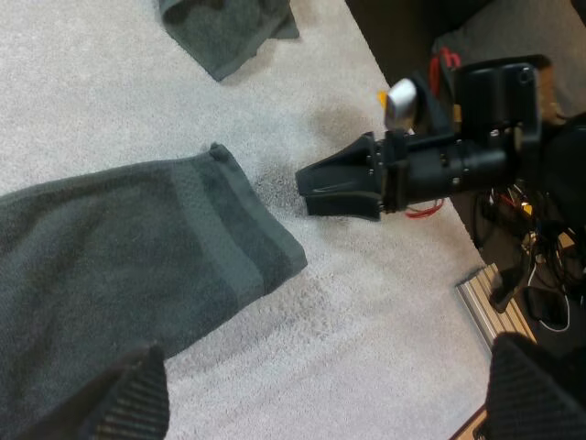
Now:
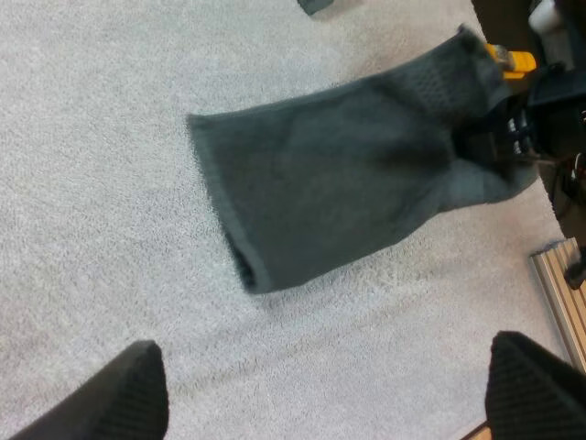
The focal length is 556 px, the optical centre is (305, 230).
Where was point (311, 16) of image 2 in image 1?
[220, 81]
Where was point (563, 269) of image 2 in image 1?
[487, 295]
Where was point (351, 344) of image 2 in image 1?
[292, 398]
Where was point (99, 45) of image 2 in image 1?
[5, 132]
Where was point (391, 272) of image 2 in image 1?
[325, 321]
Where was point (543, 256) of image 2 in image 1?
[467, 284]
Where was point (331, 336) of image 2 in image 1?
[271, 394]
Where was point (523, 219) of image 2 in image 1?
[444, 252]
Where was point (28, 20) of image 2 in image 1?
out of view
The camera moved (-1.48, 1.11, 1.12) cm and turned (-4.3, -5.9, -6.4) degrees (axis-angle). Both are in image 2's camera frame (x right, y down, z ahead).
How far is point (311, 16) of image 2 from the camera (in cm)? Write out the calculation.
Match in image 1: (220, 81)
Lens distortion: small
With the camera's turn undone = (220, 81) rotated by (4.3, 5.9, 6.4) degrees = (296, 31)
Disparity in x = 296 - 311 = -15 px
Pixels from centre = 296 - 305 = -9 px
Depth = (focal length * move right - pixels from centre * move ahead) / disparity = (556 * (-1.48) - (-9) * 1.12) / (-15) = (-822.88 - (-10.08)) / (-15) = -812.8 / (-15) = 54.2 cm
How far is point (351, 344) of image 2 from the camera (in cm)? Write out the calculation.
Match in image 1: (292, 398)
Lens distortion: small
With the camera's turn undone = (292, 398) rotated by (4.3, 5.9, 6.4) degrees = (333, 354)
Disparity in x = 333 - 351 = -18 px
Pixels from centre = 333 - 305 = 28 px
Depth = (focal length * move right - pixels from centre * move ahead) / disparity = (556 * (-1.48) - 28 * 1.12) / (-18) = (-822.88 - 31.36) / (-18) = -854.24 / (-18) = 47.5 cm
